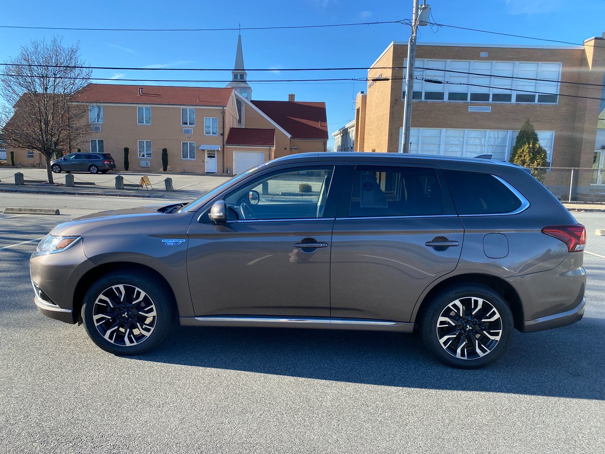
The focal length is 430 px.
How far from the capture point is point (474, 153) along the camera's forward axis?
25.2 m

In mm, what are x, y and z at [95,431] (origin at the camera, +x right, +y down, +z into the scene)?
(-1378, 1361, 2830)

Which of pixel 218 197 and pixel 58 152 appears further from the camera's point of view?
pixel 58 152

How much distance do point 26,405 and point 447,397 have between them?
318cm

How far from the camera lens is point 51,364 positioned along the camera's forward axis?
12.3 feet

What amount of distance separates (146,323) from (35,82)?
2447 centimetres

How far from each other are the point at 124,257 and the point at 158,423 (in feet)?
4.84

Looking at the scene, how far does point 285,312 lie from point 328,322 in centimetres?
40

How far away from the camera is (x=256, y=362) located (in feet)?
12.8

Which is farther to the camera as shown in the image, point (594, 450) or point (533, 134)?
point (533, 134)

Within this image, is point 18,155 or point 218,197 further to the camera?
point 18,155

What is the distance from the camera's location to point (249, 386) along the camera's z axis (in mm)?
3469

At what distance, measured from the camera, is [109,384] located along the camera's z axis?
3.45 meters

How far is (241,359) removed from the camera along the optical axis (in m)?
3.95

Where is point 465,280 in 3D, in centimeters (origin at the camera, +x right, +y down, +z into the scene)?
(146, 48, 381)

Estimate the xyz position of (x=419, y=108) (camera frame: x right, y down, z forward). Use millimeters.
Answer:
(6783, -6915, 24766)

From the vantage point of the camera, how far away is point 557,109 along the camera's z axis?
977 inches

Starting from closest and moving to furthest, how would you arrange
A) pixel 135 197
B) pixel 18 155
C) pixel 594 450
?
1. pixel 594 450
2. pixel 135 197
3. pixel 18 155

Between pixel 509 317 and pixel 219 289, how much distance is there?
2.57 m

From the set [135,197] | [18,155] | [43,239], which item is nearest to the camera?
[43,239]

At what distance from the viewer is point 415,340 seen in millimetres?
4508

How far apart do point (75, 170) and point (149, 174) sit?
18.7ft

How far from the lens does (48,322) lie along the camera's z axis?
15.6 ft
